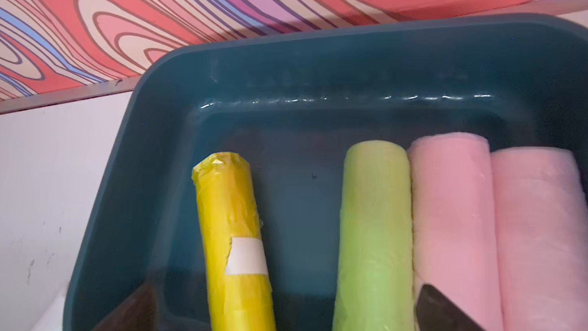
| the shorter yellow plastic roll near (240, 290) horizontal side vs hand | left |
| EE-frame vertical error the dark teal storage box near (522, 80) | up: 4 centimeters |
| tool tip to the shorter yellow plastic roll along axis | 7 centimeters |
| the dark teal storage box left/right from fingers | right: 18 centimeters |
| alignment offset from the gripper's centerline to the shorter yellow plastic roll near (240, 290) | left: 3 centimeters; down: 9 centimeters |
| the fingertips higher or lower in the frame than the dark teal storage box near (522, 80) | lower |
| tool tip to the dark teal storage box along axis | 14 centimeters |
